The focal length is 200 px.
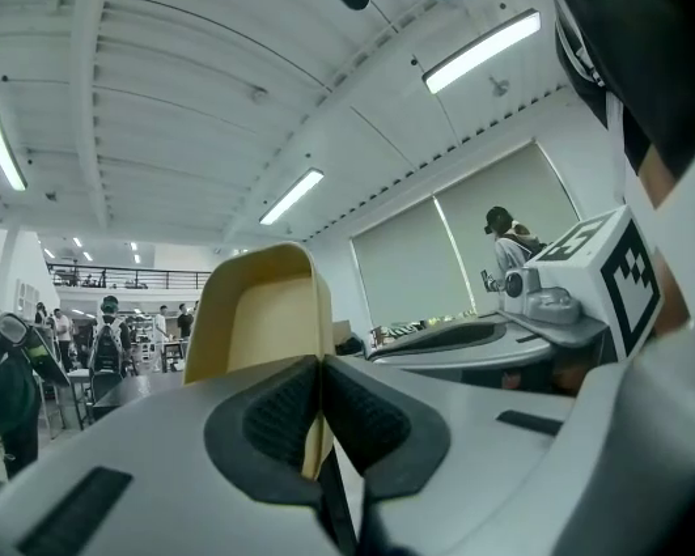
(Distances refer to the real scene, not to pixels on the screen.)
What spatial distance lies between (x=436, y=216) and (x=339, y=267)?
2.11m

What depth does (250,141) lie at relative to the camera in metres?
1.68

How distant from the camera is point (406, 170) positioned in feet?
9.79

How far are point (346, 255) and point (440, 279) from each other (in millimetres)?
1844

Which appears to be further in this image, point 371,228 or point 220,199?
point 371,228

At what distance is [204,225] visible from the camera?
9.400ft

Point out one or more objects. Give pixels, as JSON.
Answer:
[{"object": "tub", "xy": [261, 313]}]

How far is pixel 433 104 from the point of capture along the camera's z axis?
70.00 inches

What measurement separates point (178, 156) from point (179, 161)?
8.7cm

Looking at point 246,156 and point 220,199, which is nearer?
point 246,156

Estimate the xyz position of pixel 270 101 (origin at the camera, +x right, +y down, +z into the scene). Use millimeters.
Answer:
(-666, -1632, 1316)

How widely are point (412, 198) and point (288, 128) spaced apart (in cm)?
230.5

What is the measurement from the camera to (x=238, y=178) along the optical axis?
7.030ft

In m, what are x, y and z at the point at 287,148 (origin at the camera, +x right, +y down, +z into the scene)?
(-0.642, -1.449, 1.857)

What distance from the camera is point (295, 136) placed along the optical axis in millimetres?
1766

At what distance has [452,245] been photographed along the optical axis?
304.3cm

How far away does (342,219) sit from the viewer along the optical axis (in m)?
4.00

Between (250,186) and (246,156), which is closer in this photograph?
(246,156)
